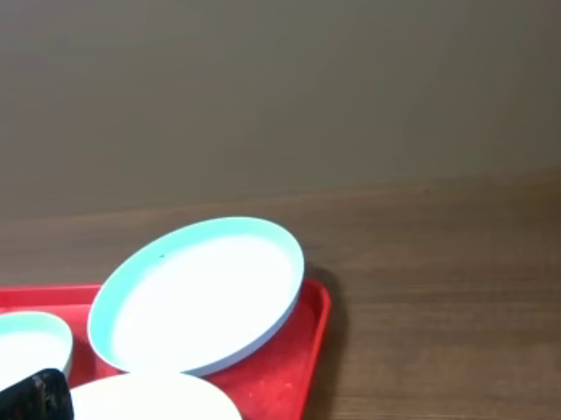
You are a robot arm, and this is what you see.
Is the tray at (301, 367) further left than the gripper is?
yes

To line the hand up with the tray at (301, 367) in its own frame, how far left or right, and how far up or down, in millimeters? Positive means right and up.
-16, -187

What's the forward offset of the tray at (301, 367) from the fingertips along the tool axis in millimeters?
215

